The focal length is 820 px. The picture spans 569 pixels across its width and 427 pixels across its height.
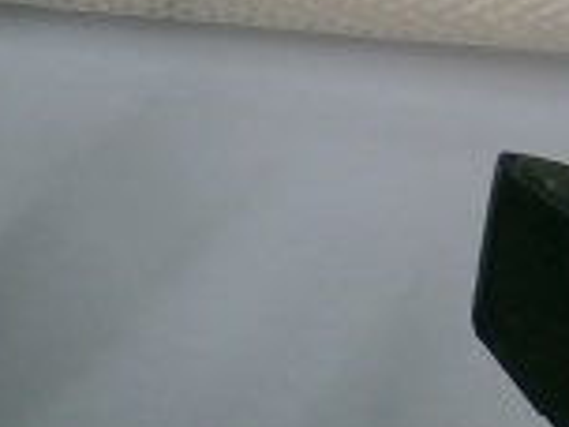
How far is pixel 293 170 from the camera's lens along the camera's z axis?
0.572 feet

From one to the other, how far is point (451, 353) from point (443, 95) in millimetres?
59

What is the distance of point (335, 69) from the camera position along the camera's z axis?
0.613ft

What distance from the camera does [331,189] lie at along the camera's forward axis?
0.579ft

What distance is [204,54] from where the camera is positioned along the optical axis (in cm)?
17.4

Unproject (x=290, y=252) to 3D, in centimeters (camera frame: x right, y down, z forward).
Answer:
(0.0, 0.8, 16.8)

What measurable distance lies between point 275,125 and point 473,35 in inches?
1.96

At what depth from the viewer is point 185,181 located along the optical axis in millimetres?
163

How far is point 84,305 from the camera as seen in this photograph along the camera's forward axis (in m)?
0.147

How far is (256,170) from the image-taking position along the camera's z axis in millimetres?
171

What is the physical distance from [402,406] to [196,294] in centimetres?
4.5

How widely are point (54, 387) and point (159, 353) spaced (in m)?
0.020

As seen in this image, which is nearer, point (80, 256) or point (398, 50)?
point (80, 256)

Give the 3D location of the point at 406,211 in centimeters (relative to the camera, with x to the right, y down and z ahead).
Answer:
(2.4, -0.1, 18.2)

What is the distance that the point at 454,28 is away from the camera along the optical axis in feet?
0.613

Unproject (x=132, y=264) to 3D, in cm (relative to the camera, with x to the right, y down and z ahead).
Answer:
(-2.9, 1.0, 15.3)

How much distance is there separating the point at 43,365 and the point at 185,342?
2.7cm

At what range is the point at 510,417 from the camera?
0.176 metres
